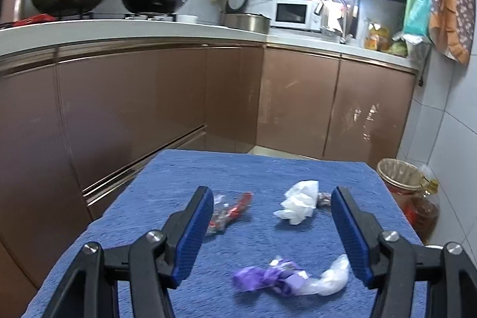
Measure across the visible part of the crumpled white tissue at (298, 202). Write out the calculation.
True span ≈ 8.9 cm
Endpoints: (288, 223), (311, 180)
Span in the image = √((311 - 288)² + (223 - 180)²) = 49 px
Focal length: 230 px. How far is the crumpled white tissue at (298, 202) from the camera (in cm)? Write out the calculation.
Distance from the camera = focal length · true span / span in the image = 230 · 8.9 / 49 = 41.8 cm
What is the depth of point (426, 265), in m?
0.060
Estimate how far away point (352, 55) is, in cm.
119.9
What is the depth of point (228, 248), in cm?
32.7
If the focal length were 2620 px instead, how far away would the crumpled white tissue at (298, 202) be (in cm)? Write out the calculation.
Distance from the camera = focal length · true span / span in the image = 2620 · 8.9 / 49 = 475.9 cm
